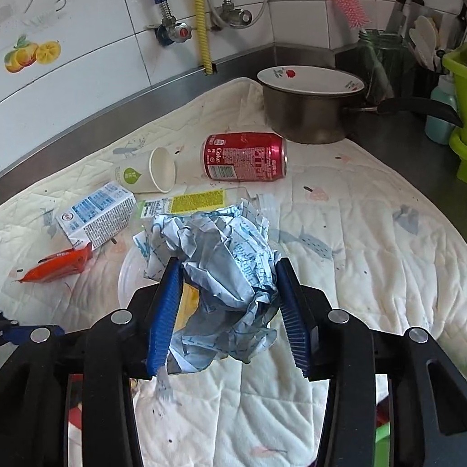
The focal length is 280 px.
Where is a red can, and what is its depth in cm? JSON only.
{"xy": [231, 155], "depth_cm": 36.2}
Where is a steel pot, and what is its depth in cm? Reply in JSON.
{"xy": [312, 104], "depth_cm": 39.2}
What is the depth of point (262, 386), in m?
0.19
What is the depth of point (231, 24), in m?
0.47
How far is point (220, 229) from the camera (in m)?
0.11
